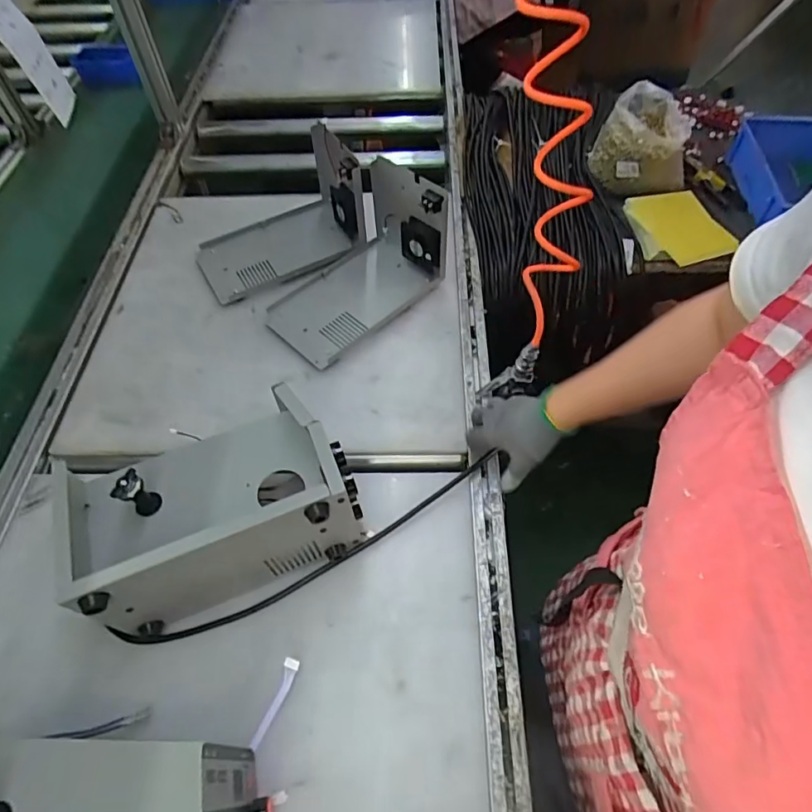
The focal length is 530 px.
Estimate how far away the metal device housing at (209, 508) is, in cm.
61.0
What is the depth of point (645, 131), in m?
0.969
